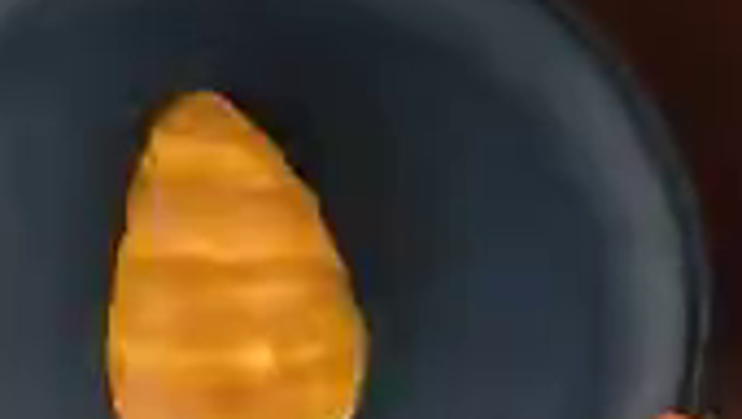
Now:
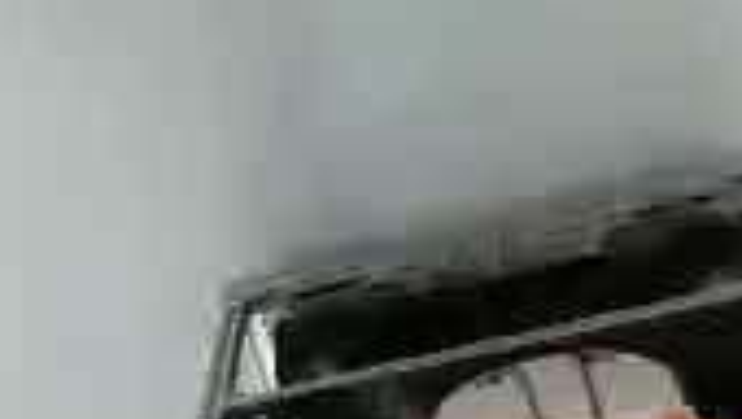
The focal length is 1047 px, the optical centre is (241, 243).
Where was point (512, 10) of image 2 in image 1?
hidden
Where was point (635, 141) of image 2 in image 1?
hidden
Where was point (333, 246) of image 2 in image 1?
out of view
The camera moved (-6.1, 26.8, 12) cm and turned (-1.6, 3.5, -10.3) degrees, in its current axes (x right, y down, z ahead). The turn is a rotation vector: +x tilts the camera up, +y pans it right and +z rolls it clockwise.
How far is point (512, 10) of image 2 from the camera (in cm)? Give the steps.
In image 1: hidden, so can't triangulate
Depth ≈ 91.3 cm
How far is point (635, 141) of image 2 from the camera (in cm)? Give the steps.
In image 1: hidden, so can't triangulate
Depth ≈ 94.7 cm
